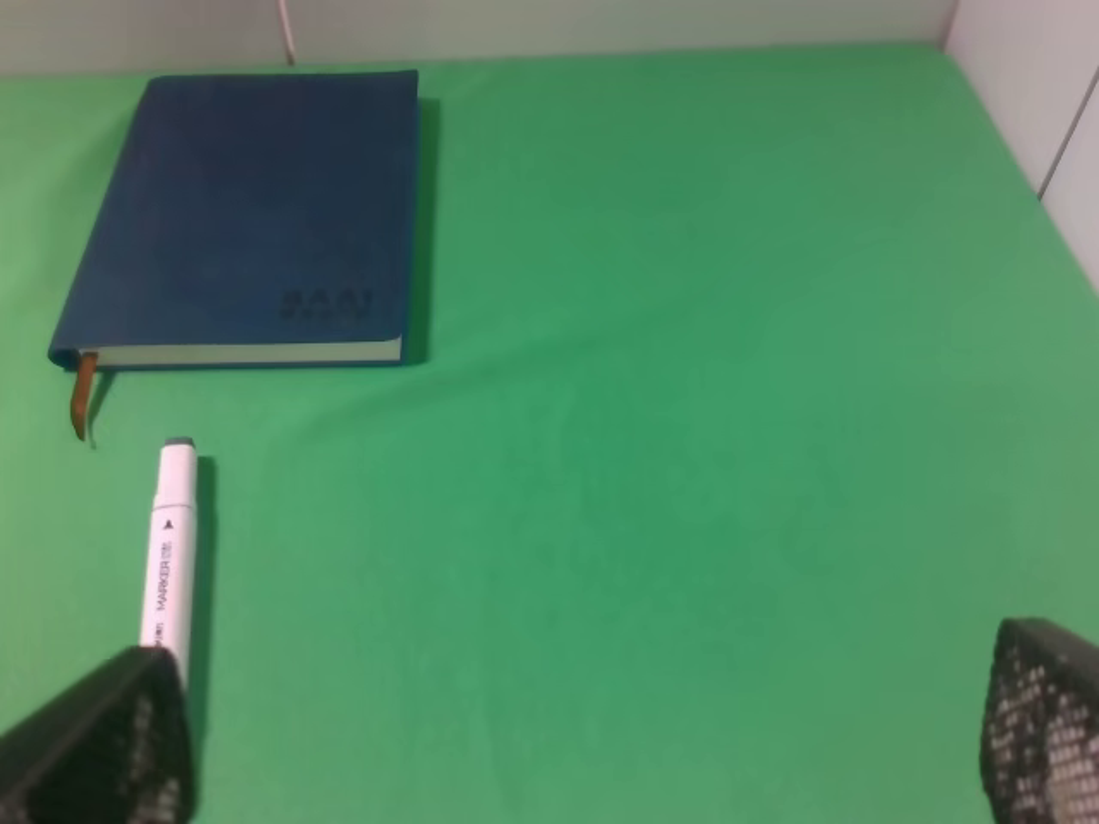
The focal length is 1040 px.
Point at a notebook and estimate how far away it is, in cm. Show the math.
Pixel: (249, 244)
Edge pixels: (94, 223), (412, 218)
Size in pixels = √((412 - 94)² + (223 - 218)²) = 318 px
Actual size ≈ 15.7 cm
Depth = focal length × actual size / size in pixels = 1040 × 15.7 / 318 = 51.3 cm
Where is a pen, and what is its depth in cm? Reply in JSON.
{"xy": [169, 574], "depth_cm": 39.4}
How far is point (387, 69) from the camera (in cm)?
64.9
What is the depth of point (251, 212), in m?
0.529
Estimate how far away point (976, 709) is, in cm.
38.1
